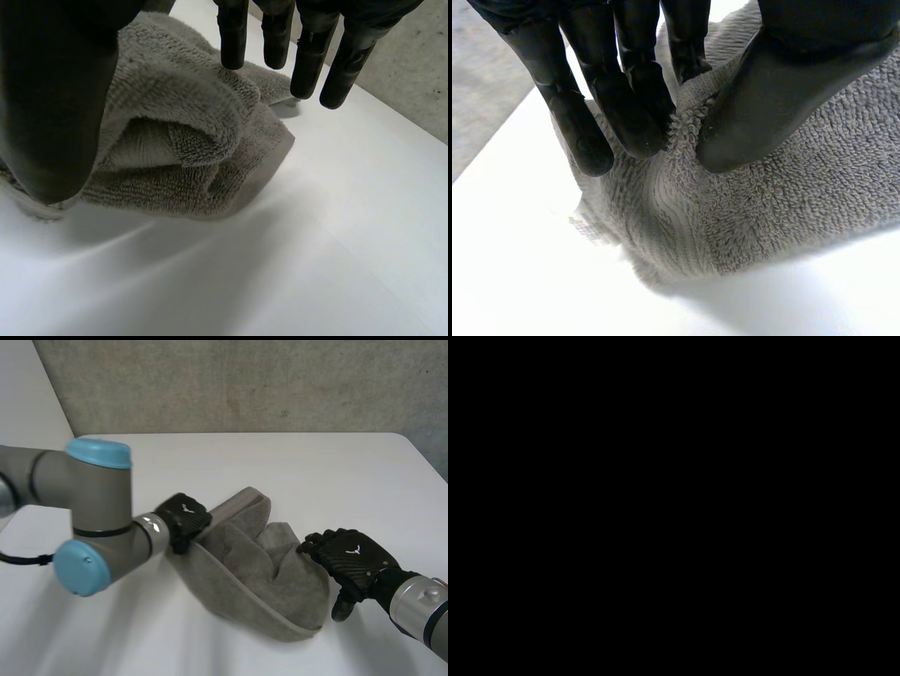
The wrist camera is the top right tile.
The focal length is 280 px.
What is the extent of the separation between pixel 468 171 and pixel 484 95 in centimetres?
15.7

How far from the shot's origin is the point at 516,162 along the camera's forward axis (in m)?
0.433

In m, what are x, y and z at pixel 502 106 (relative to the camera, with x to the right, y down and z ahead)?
(-0.360, -0.132, 0.562)

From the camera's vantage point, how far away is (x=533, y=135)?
457 mm

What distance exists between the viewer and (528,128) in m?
0.490

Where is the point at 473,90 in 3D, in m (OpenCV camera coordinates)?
(-0.390, -0.153, 0.523)

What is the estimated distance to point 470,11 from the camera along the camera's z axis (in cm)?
50.7

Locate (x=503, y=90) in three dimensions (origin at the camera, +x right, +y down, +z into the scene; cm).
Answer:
(-35.6, -16.4, 56.0)

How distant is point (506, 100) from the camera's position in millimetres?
567

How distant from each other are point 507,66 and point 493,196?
0.308 meters

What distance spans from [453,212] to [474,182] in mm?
57

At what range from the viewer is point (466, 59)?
0.509 m

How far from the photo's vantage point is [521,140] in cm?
46.9

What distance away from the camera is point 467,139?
1.720 ft

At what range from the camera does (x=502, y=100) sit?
1.845 feet
